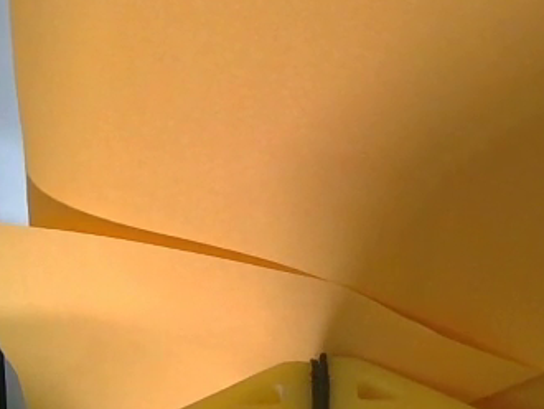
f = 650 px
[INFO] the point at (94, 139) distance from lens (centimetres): 12
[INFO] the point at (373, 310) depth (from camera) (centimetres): 9
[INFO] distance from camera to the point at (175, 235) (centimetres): 11
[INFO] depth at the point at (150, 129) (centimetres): 11
